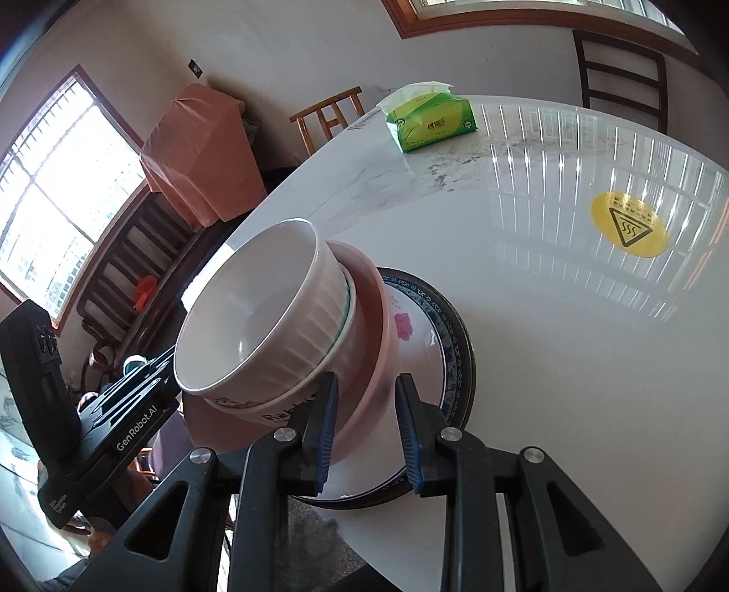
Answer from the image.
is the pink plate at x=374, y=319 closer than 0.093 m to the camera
No

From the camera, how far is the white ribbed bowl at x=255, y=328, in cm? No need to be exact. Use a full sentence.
The white ribbed bowl at x=255, y=328 appears at a camera distance of 18 cm.

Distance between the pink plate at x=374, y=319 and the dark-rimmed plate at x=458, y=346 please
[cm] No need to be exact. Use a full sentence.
The straight-line distance between the pink plate at x=374, y=319 and the dark-rimmed plate at x=458, y=346 is 7 cm.

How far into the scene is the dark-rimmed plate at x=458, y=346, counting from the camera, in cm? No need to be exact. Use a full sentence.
From the viewpoint of this photo, the dark-rimmed plate at x=458, y=346 is 18 cm away.

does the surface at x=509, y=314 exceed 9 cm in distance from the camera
Yes

